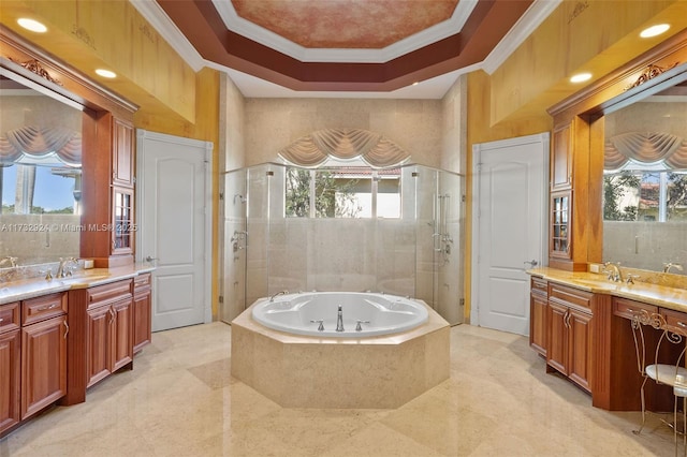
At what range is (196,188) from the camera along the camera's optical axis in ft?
13.7

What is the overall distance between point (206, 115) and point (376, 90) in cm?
221

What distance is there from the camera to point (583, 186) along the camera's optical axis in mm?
3078

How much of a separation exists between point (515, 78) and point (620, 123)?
101 centimetres

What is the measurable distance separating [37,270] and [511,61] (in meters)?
4.53

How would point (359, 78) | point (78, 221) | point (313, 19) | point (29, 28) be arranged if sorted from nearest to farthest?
1. point (29, 28)
2. point (78, 221)
3. point (313, 19)
4. point (359, 78)

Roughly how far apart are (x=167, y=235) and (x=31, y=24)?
2331mm

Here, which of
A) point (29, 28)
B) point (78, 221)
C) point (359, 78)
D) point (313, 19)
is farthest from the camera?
point (359, 78)

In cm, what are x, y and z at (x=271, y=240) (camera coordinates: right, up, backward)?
(-92, -16, -430)

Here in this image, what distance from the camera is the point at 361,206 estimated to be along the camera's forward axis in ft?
15.3

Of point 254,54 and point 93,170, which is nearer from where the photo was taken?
point 93,170

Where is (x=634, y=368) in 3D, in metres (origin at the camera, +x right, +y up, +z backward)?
(1.96, -0.94, -2.28)

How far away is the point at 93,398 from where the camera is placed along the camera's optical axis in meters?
2.36

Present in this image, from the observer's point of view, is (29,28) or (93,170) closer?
(29,28)

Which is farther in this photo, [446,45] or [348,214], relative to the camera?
[348,214]

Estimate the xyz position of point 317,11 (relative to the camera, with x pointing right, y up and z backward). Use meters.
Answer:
(-0.27, 2.21, -3.43)

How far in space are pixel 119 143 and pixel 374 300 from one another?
9.83 ft

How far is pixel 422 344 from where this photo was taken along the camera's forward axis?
2.42 m

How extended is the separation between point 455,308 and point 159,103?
13.3 ft

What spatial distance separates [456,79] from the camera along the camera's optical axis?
4348mm

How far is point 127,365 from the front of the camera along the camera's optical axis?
9.21ft

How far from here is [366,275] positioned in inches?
171

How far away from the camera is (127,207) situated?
11.5 ft
